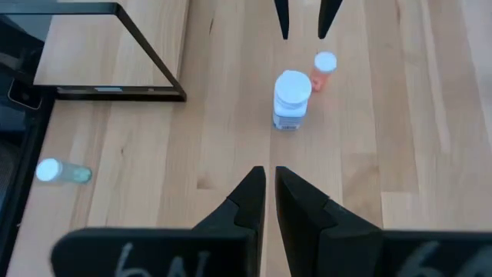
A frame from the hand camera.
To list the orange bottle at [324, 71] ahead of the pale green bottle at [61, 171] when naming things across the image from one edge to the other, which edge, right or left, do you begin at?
Right
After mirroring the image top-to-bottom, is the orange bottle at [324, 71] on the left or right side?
Right
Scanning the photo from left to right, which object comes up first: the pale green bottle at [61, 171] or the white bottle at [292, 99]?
The pale green bottle
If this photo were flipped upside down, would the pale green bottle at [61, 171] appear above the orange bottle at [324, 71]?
Yes
